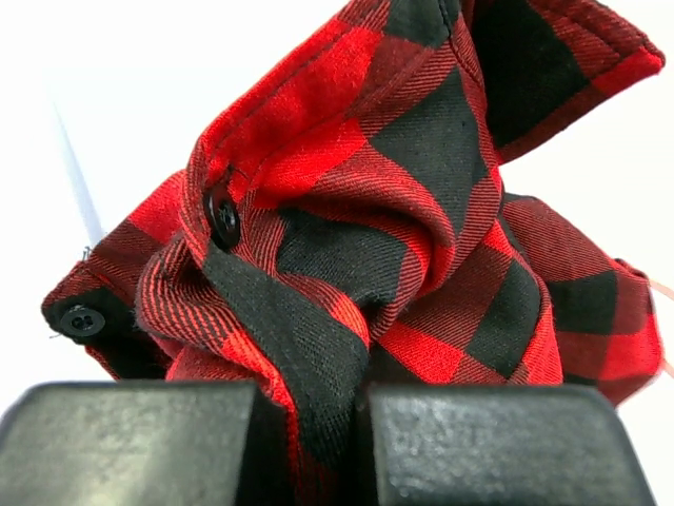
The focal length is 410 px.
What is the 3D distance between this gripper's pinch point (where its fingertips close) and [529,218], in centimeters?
8.9

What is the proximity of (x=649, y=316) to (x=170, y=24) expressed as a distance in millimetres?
644

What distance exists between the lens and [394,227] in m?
0.10

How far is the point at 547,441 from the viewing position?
3.1 cm

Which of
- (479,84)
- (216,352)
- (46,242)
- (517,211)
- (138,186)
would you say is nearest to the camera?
(216,352)

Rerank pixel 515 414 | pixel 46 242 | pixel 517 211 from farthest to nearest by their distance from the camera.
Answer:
pixel 46 242 > pixel 517 211 > pixel 515 414

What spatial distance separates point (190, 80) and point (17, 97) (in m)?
0.23

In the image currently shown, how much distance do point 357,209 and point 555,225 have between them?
11.3cm

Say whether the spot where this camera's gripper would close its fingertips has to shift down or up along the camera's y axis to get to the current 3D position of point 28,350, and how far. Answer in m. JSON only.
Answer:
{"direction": "down", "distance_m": 0.095}

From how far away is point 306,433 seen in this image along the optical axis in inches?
2.01

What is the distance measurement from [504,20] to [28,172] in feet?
2.20

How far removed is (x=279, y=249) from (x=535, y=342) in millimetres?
86

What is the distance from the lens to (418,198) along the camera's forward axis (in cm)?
9.7

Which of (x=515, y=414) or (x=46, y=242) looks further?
(x=46, y=242)

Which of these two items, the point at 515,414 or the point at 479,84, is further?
the point at 479,84

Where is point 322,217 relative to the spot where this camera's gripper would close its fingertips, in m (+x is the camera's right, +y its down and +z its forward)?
(-0.002, -0.028, -0.053)

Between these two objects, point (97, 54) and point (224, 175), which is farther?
point (97, 54)

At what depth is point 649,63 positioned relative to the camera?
100 mm

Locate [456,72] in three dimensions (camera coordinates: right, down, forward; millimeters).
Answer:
(31, -48, 106)

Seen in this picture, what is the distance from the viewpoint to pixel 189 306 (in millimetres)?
71

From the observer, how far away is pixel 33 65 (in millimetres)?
555

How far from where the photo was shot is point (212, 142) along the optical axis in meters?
0.07

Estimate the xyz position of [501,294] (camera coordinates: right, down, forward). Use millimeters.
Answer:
(50, 12, 125)

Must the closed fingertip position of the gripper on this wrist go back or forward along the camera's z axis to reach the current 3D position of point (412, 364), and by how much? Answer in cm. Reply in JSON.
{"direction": "back", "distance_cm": 4.0}

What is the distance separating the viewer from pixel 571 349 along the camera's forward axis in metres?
0.17

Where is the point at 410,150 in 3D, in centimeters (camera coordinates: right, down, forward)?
(1.8, -2.7, 10.2)
